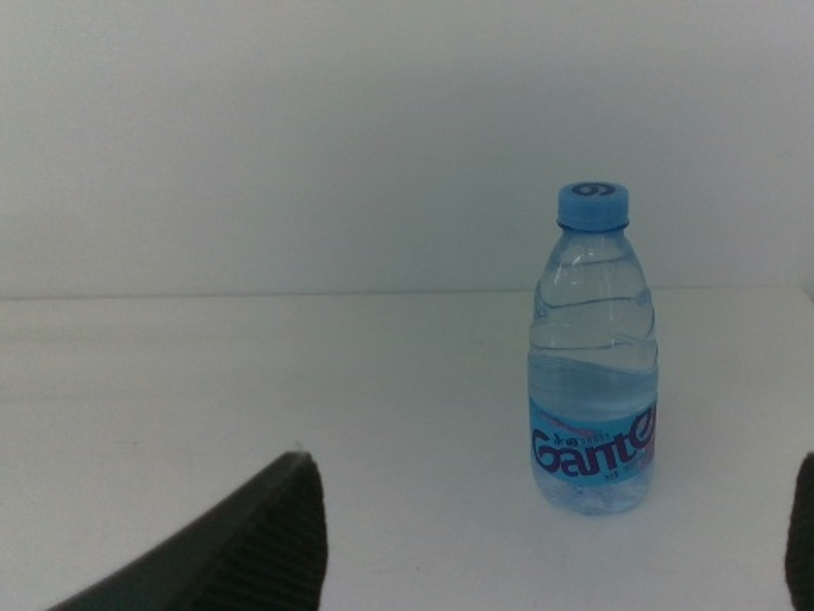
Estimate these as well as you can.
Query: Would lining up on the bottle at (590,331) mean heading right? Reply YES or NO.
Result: YES
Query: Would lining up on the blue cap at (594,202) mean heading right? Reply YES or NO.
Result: YES
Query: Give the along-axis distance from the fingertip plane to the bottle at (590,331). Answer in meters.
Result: Looks like 0.227 meters.
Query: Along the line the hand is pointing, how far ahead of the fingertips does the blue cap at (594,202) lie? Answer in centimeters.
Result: Looks like 23.0 centimeters.
